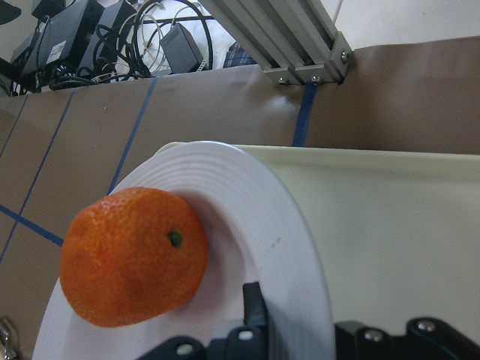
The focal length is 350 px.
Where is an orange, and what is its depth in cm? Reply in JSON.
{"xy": [136, 250], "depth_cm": 16.1}
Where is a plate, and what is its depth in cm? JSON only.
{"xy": [259, 235], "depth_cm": 13.7}
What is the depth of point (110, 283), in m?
0.16
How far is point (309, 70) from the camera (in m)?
0.26
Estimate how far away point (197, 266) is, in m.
0.18
